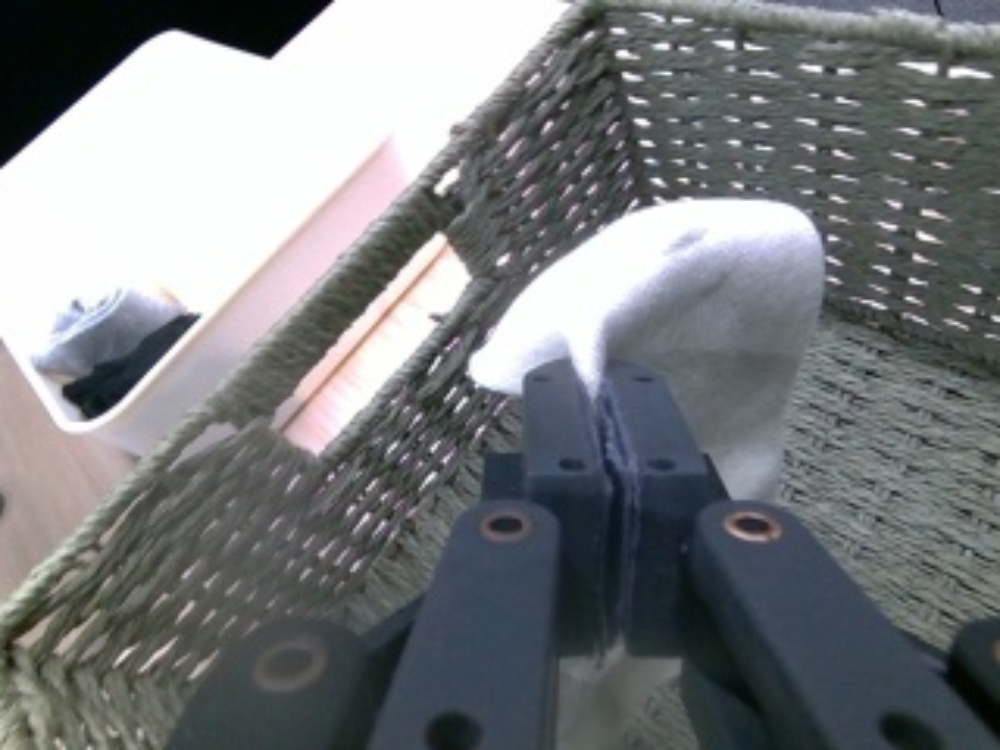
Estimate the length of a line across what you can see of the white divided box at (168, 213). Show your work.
Actual size ≈ 19.9 cm
Edge pixels: (19, 363), (302, 80)
Size in the image = √((302 − 19)² + (363 − 80)²) = 400 px
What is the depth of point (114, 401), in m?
0.285
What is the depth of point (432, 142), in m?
0.418
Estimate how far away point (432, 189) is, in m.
0.205
